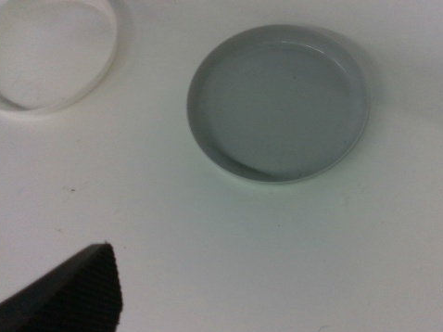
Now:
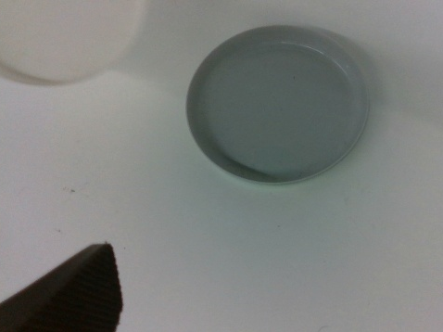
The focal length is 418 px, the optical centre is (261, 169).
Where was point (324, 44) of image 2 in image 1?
[325, 43]
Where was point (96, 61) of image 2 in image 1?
[97, 61]
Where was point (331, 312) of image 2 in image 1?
[331, 311]
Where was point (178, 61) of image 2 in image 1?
[178, 61]
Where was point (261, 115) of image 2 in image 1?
[261, 115]
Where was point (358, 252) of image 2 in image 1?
[358, 252]
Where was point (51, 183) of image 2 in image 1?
[51, 182]
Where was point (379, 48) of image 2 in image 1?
[379, 48]
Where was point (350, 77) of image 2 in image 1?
[351, 77]
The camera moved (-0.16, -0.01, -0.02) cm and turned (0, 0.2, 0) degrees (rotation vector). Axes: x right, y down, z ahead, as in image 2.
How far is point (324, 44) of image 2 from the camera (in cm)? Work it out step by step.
In image 1: (325, 43)
Lens distortion: small
With the camera's turn undone = (325, 43) rotated by (0, -0.2, 0) degrees = (324, 43)
Shift in y = 43 - 44 = -1 px, too small to triangulate
Depth by eye: about 47.0 cm
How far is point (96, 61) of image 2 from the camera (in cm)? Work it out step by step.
In image 1: (97, 61)
Lens distortion: small
With the camera's turn undone = (97, 61) rotated by (0, -0.2, 0) degrees = (95, 61)
Shift in x = 95 - 96 = -1 px, too small to triangulate
Depth by eye: about 48.8 cm
